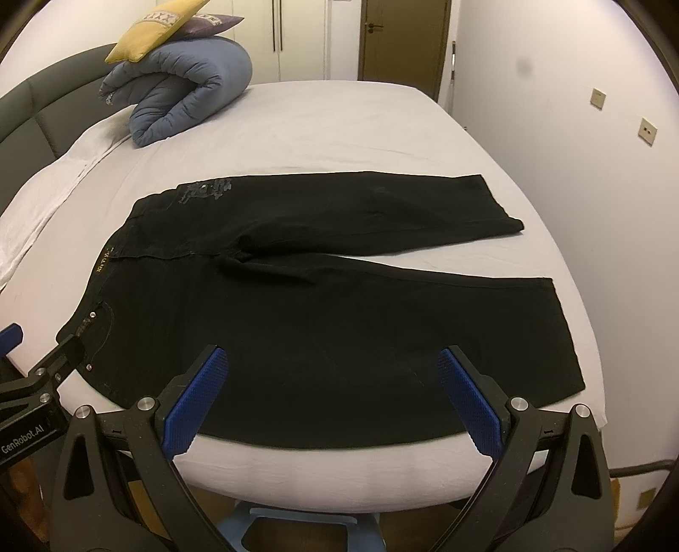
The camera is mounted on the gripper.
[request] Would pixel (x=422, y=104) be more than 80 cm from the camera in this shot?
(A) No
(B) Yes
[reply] B
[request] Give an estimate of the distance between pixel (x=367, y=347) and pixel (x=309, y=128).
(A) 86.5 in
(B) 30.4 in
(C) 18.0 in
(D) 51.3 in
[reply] B
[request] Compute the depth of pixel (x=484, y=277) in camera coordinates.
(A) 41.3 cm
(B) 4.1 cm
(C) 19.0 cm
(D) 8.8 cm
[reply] A
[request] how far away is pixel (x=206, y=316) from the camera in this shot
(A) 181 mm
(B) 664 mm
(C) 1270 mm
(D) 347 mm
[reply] D
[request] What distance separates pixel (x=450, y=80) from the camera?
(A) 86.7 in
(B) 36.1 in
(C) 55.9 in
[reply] A
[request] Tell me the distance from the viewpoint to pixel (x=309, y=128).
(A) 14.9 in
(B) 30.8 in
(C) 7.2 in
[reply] B
